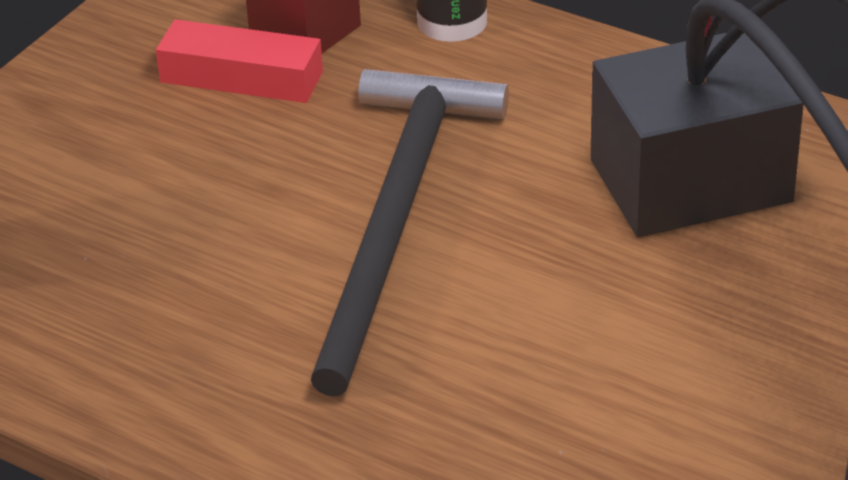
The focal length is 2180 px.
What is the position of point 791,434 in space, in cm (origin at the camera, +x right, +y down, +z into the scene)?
(23.2, 12.3, 138.0)

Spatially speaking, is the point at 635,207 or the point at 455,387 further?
the point at 635,207

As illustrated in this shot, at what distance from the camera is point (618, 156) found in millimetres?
1527

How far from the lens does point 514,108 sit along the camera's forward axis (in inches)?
64.89

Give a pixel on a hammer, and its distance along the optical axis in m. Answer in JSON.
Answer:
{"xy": [394, 201], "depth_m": 1.529}

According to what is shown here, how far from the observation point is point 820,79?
9.099ft

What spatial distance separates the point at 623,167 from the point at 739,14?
0.231m

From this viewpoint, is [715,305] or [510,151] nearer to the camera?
[715,305]

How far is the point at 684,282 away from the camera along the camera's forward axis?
4.897ft

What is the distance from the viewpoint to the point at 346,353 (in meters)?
1.416

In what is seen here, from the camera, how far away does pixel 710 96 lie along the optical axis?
1.499 metres

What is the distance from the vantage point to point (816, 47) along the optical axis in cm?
282.6

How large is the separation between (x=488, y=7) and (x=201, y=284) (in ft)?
1.266

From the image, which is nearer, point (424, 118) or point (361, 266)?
point (361, 266)

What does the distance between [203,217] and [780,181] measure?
1.346 feet

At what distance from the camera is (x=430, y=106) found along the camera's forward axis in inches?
63.49

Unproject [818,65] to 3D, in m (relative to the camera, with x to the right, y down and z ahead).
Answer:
(0.506, -0.224, 2.796)

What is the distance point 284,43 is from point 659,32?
127.1cm
